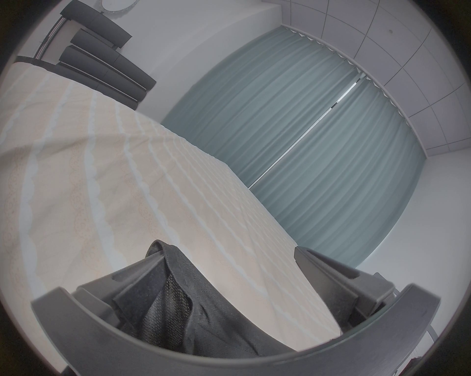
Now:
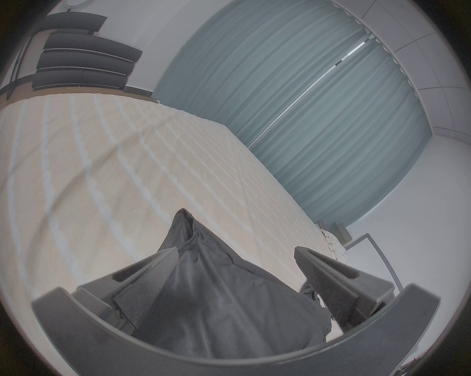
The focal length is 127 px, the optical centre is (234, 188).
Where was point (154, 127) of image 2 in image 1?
[148, 140]
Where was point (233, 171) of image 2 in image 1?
[235, 209]
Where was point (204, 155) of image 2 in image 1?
[202, 184]
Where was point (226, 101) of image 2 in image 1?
[229, 141]
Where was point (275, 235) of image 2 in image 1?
[291, 293]
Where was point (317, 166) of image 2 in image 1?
[320, 208]
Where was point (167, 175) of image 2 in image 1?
[145, 195]
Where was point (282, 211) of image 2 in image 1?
[291, 259]
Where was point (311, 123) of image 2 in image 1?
[312, 165]
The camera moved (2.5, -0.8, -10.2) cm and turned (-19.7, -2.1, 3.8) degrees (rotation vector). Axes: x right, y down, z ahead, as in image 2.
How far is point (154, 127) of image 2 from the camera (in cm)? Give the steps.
Same point in image 1: (148, 140)
Lens distortion: too large to triangulate
Depth by eye ≈ 33.7 cm
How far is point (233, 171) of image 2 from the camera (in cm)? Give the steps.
Same point in image 1: (235, 209)
Lens distortion: small
With the camera's turn undone = (235, 209) rotated by (19.7, 2.1, -3.8) degrees = (240, 165)
Shift in x = 240 − 233 = 7 px, too small to triangulate
Depth by eye ≈ 52.8 cm
